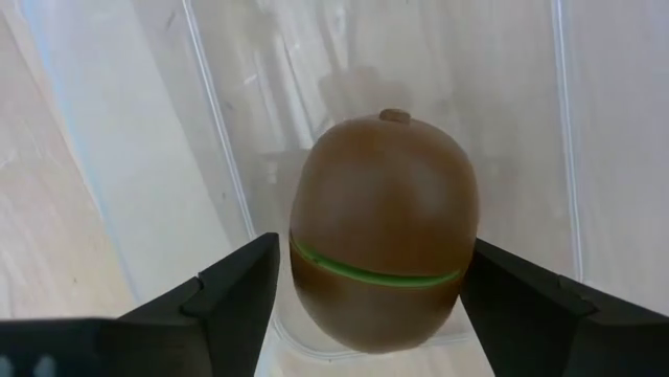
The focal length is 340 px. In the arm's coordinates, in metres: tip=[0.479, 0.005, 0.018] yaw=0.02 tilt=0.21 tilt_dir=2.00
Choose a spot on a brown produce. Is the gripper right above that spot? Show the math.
Brown produce: pixel (384, 216)
Where the gripper would land: (368, 251)
Offset right in the image ≈ 0.003 m
Offset up in the image ≈ 0.017 m
Image right, in the arm's axes = (cos(yaw), sin(yaw)) = (cos(0.02), sin(0.02)) = (1.000, 0.020)
Image up, in the arm's axes = (-sin(yaw), cos(yaw)) = (-0.020, 1.000)
Move = offset right × image right + offset up × image up = 0.003 × (1.000, 0.020) + 0.017 × (-0.020, 1.000) = (0.003, 0.017) m
New position = tip + move = (0.479, 0.005) + (0.003, 0.017) = (0.482, 0.022) m
Distance to move = √(0.003² + 0.017²) = 0.017 m
Lined up (within 0.02 m)? 0.017 < 0.02, so yes
